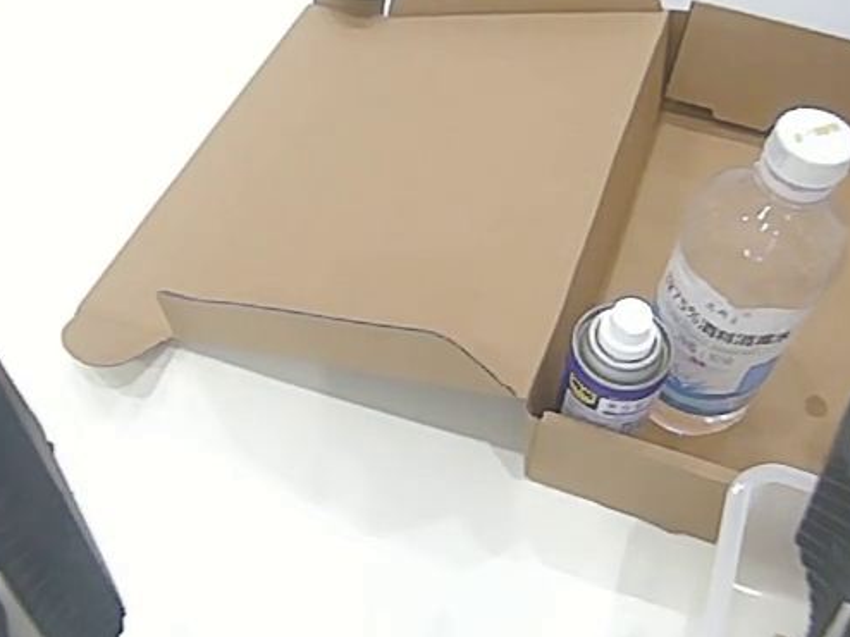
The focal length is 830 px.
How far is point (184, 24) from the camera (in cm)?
61.7
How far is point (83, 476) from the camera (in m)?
0.422
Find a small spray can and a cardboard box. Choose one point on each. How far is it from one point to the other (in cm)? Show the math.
Small spray can: pixel (618, 355), depth ≈ 33.9 cm
Cardboard box: pixel (418, 191), depth ≈ 46.9 cm
Difference in the image plane ≈ 12.4 cm
Depth difference = 46.9 - 33.9 = 13.0 cm
Distance = sqrt(difference in the image plane^2 + depth difference^2) = sqrt(12.4^2 + 13.0^2) = 18.0 cm
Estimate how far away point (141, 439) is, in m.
0.433
